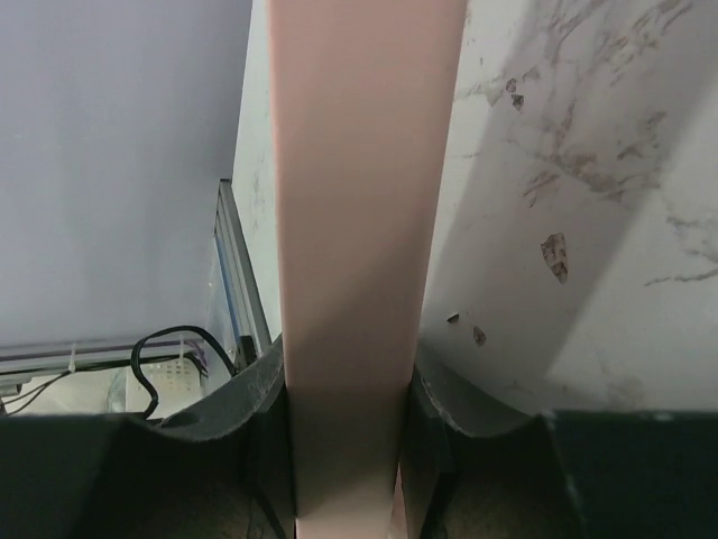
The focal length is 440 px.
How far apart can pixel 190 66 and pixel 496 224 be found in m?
0.41

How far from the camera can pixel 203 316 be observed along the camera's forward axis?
67.5 centimetres

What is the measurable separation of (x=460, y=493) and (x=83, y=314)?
659mm

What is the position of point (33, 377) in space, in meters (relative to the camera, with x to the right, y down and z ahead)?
(-0.433, 0.143, 0.581)

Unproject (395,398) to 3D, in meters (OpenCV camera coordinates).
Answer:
(0.008, 0.027, 0.094)

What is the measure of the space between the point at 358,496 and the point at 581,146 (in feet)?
0.32

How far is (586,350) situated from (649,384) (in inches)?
0.53

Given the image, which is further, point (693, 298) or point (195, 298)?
point (195, 298)

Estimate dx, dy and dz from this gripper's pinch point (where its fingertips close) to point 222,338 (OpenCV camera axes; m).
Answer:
(-0.157, 0.060, 0.370)

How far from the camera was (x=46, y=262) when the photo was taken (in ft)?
1.70

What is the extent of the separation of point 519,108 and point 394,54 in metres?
0.06

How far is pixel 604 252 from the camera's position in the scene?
0.283ft

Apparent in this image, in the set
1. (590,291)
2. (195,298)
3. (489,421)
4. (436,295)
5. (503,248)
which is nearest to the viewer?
(489,421)

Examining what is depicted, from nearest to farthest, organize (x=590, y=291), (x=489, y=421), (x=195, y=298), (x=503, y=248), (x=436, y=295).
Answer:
(x=489, y=421) → (x=590, y=291) → (x=503, y=248) → (x=436, y=295) → (x=195, y=298)

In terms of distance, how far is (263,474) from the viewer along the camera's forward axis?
78mm

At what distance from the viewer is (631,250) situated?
0.267 ft

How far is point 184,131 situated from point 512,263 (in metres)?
0.44

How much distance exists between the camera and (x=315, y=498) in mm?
112

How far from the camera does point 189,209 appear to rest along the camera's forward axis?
1.752ft

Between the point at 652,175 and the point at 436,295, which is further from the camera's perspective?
the point at 436,295

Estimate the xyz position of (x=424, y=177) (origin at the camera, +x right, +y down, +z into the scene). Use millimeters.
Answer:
(11, -15, 70)

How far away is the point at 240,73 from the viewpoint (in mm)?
440

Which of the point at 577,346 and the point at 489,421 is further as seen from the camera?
the point at 577,346

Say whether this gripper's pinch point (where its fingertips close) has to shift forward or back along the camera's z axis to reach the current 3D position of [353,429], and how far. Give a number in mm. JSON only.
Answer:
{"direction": "back", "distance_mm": 51}

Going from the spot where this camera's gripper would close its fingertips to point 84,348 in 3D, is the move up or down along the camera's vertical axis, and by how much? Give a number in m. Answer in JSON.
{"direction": "down", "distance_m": 0.091}

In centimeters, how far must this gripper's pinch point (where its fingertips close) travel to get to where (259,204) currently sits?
22.3

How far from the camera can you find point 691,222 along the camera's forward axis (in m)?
0.07
